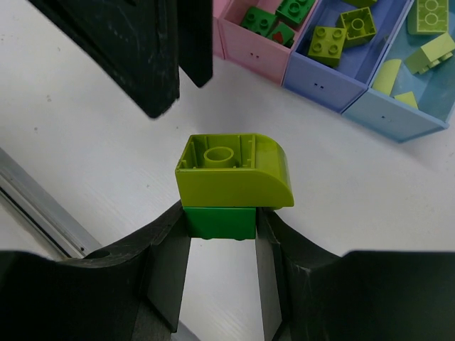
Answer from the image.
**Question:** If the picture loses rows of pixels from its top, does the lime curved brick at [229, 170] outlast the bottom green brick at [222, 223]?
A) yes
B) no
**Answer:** B)

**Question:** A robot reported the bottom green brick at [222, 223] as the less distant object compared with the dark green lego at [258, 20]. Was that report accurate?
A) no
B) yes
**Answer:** B)

